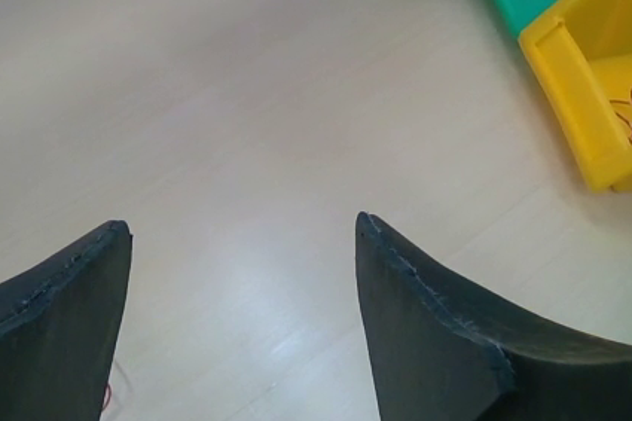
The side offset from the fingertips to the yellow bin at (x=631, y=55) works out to 10.0 in to the right.
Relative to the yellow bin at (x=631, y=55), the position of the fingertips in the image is lower.
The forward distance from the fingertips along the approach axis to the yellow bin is 8.6 in.
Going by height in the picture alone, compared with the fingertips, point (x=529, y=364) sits lower.
